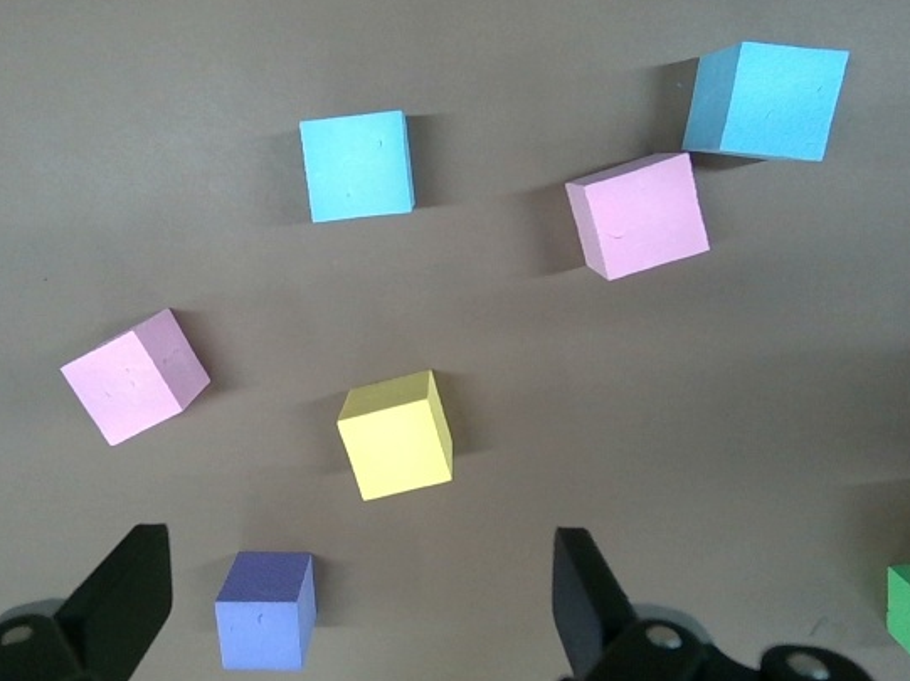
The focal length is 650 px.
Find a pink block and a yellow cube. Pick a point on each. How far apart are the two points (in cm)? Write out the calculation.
Pink block: pixel (140, 379), depth ≈ 42.8 cm
Yellow cube: pixel (391, 424), depth ≈ 42.4 cm
Offset across the image ≈ 16.8 cm
Depth offset = 42.8 - 42.4 = 0.4 cm
Straight-line distance = sqrt(offset across the image^2 + depth offset^2) = sqrt(16.8^2 + 0.4^2) = 16.8 cm
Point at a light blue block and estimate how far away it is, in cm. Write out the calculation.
Position in the image: (764, 100)
Opposite edges: (694, 93), (834, 108)
Apparent span = sqrt((834 - 694)^2 + (108 - 93)^2) = 141 px
Real span ≈ 7.8 cm
Distance from the camera = focal length * real span / apparent span = 650 * 7.8 / 141 = 36.0 cm
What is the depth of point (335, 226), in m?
0.454
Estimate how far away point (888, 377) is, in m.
0.462
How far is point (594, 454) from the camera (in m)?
0.487
